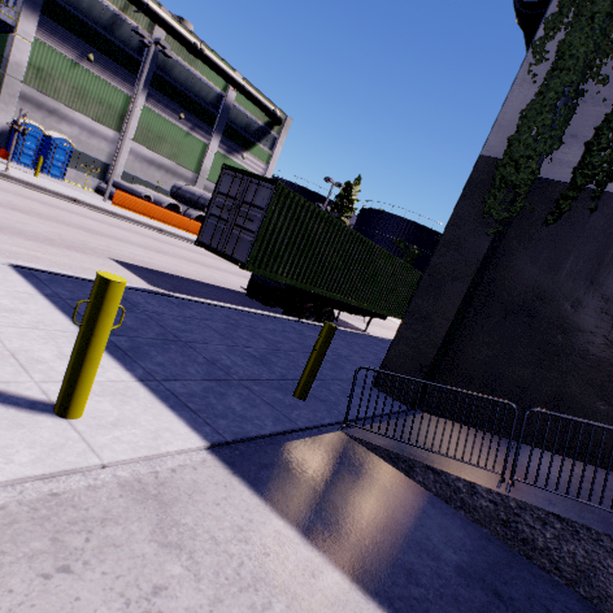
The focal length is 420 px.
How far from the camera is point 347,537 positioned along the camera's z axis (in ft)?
10.7

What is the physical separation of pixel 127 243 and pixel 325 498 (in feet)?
48.3

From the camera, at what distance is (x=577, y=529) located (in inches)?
151

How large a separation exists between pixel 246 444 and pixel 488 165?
682 cm

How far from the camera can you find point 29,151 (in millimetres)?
30011

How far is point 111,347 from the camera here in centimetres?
508

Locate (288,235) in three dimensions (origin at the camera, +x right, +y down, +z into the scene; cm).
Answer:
(-47, -193, 1199)

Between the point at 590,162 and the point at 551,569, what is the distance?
6.64 meters

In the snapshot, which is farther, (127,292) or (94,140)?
(94,140)

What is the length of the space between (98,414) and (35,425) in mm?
510

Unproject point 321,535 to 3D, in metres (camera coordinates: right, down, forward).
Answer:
(0.12, 1.83, 3.14)

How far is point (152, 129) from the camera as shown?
1479 inches

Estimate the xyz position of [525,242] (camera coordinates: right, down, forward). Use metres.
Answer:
(4.11, -1.17, 7.78)

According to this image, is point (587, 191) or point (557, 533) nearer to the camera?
point (557, 533)

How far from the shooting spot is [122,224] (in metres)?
22.0

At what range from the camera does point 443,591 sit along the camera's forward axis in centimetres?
303

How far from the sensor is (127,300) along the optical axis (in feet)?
24.3

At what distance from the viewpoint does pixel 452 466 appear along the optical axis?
4871 mm

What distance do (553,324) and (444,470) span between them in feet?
13.7

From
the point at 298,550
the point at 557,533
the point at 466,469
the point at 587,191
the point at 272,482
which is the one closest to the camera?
the point at 298,550

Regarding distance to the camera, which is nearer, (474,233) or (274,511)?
(274,511)

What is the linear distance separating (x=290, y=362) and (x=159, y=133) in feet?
120

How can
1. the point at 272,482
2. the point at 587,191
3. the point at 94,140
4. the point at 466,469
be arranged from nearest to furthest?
the point at 272,482, the point at 466,469, the point at 587,191, the point at 94,140
